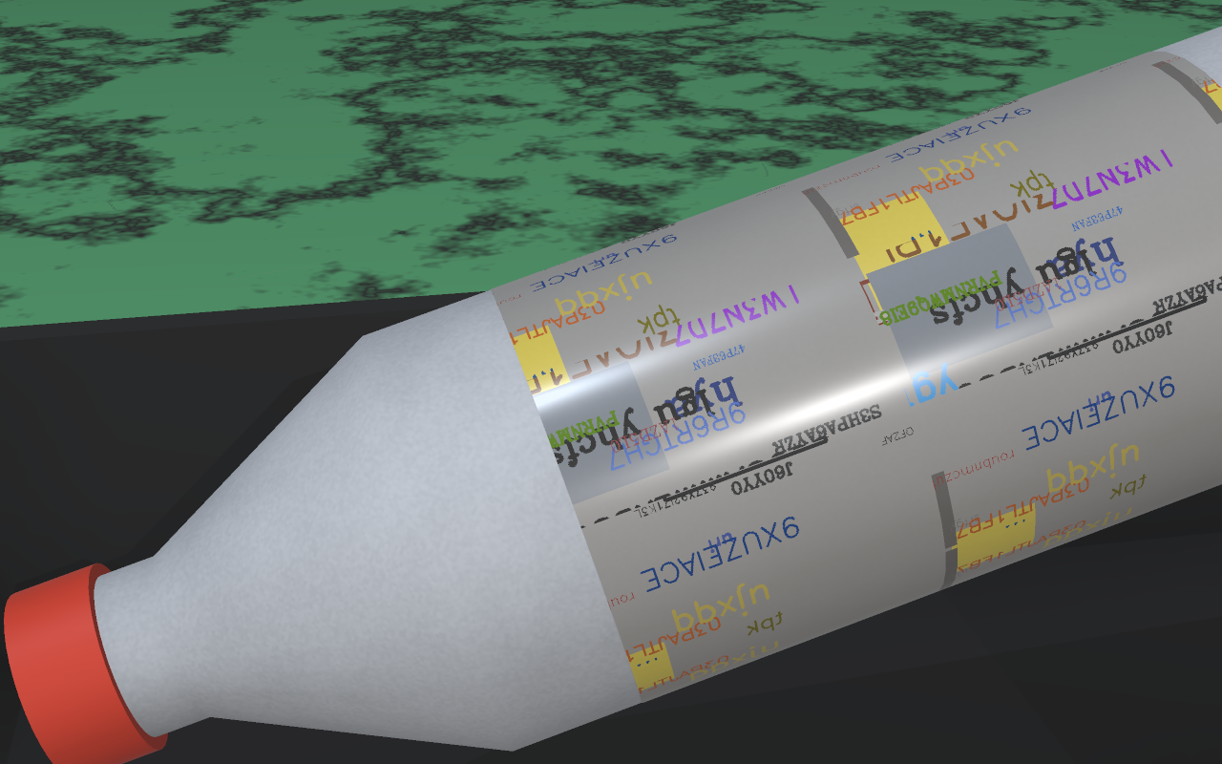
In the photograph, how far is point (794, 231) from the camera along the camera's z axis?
0.25 m

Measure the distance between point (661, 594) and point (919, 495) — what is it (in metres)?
0.04

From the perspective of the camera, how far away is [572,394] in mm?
244

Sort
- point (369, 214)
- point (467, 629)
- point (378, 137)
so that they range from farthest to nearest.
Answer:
point (378, 137) > point (369, 214) > point (467, 629)

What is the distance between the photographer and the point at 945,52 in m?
0.94

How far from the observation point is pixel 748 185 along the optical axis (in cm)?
71.7

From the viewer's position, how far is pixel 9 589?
37.9 centimetres

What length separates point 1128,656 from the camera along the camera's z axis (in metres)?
0.37

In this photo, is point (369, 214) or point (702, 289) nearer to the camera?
point (702, 289)

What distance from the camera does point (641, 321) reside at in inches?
9.78

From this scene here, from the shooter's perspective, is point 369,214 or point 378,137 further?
point 378,137

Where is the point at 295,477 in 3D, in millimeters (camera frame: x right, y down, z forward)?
(-45, 14, 252)

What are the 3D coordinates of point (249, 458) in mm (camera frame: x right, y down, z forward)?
(-54, 12, 265)

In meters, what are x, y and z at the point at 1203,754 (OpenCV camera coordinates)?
(0.114, 0.072, 0.340)

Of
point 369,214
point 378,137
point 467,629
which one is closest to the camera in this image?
point 467,629

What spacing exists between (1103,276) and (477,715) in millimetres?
107

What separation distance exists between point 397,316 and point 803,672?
0.11 metres

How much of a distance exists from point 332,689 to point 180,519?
13.8 cm

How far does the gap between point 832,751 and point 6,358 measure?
18.3cm

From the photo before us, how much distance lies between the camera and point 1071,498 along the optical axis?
25.5cm

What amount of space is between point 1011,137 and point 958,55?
70.1 cm

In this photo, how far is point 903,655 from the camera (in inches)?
14.80
